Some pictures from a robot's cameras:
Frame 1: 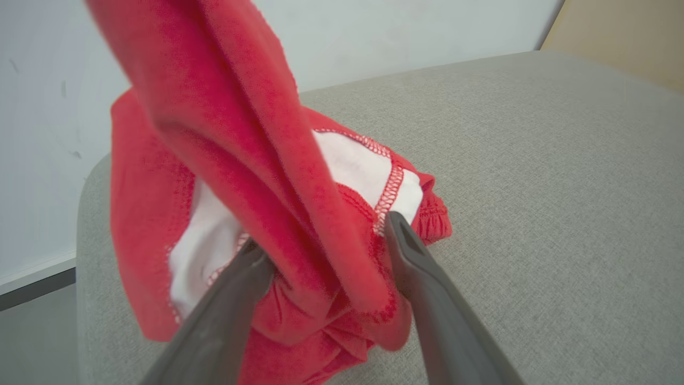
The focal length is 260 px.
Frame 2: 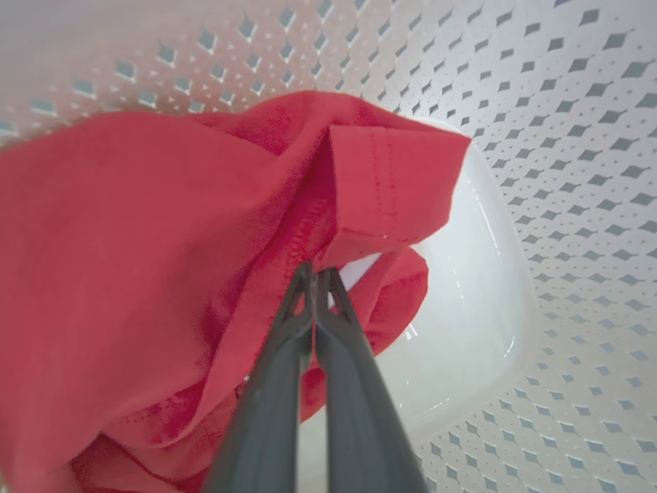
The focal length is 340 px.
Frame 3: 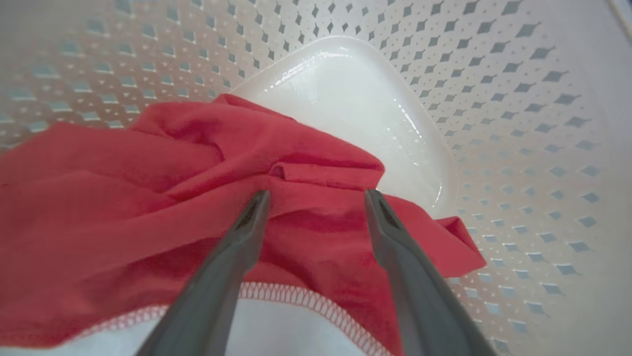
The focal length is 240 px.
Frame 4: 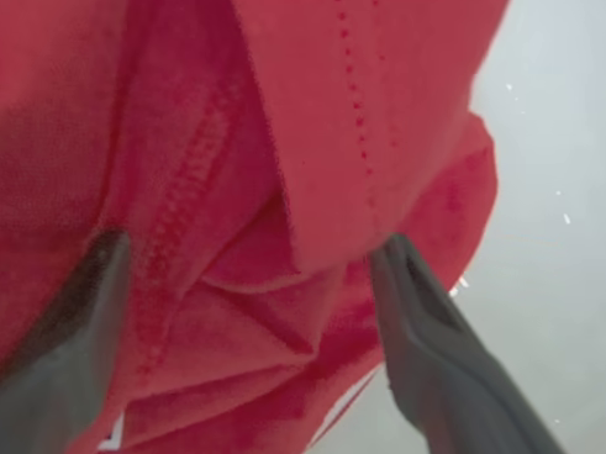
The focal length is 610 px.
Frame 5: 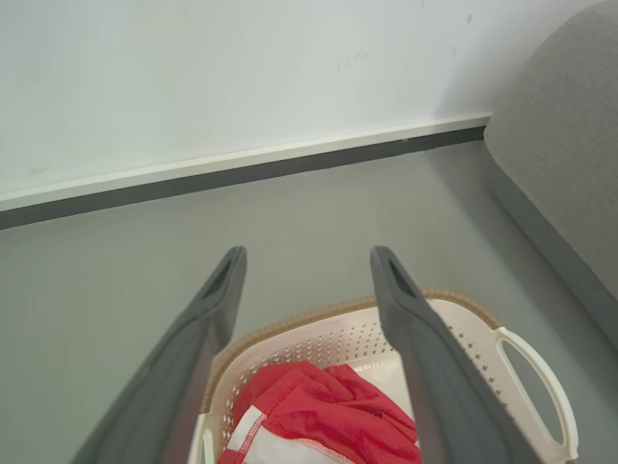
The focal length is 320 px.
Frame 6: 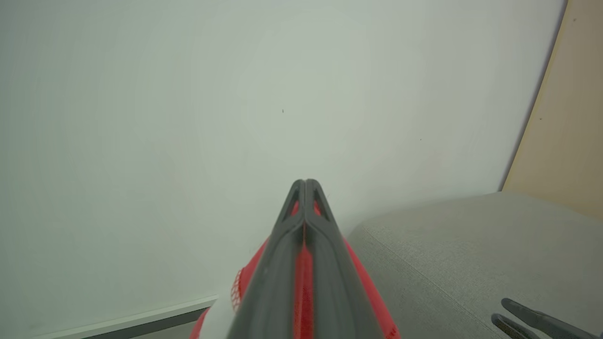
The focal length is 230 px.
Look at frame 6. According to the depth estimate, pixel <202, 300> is 63.2 cm from the camera.
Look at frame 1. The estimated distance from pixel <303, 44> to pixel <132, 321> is 42.7 cm.
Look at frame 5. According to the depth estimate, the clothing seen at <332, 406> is 28.0 cm from the camera.
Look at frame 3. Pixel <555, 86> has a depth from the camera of 10.5 cm.
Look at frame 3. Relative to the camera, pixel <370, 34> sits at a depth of 15.8 cm.
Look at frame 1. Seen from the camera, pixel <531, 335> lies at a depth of 13.2 cm.
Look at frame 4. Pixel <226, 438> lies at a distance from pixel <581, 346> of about 10.7 cm.
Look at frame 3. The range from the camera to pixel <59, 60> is 8.5 cm.
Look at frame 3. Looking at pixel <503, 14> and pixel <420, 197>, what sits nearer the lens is pixel <503, 14>.
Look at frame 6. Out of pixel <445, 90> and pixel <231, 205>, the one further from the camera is pixel <445, 90>.
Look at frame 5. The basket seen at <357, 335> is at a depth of 34.5 cm.
